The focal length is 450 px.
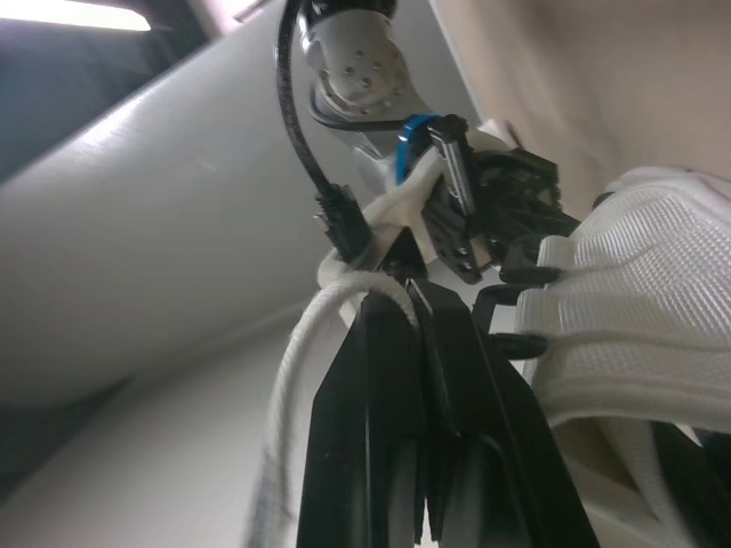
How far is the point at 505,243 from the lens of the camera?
19.8cm

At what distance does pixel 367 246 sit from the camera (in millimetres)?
201

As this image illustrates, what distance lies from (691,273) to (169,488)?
36.49 inches

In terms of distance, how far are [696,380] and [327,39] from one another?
0.26m

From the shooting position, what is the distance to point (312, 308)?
8.2 centimetres

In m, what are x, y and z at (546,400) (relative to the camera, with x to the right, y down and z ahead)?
(0.032, 0.022, 0.079)

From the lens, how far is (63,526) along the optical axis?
2.796 feet

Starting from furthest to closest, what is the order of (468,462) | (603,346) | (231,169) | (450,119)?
1. (231,169)
2. (450,119)
3. (603,346)
4. (468,462)

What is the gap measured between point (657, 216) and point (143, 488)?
3.221 ft

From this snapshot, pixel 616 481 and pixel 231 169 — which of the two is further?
pixel 231 169

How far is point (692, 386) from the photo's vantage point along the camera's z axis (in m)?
0.07

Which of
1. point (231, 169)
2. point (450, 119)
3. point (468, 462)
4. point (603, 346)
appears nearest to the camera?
point (468, 462)

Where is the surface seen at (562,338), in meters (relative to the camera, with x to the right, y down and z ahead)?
(0.038, 0.013, 0.088)

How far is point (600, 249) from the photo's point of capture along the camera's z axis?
0.11m

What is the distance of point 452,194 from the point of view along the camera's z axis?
0.20 m

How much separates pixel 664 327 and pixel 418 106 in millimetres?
216

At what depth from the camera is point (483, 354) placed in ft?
0.23

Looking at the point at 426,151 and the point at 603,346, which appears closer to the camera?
the point at 603,346

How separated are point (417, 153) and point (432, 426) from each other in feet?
0.62

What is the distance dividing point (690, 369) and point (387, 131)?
0.21m

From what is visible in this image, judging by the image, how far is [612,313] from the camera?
89 millimetres

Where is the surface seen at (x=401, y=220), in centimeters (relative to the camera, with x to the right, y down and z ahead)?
(1.6, -2.4, 20.7)
